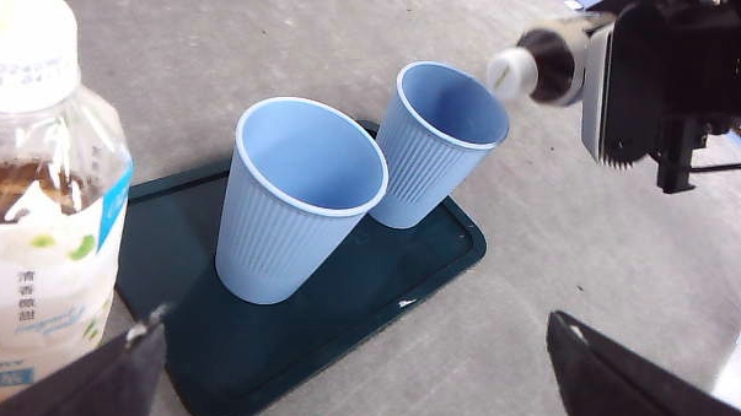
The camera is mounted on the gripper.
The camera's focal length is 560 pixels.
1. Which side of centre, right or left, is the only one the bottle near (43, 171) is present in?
left
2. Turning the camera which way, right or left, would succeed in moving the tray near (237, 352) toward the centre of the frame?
left
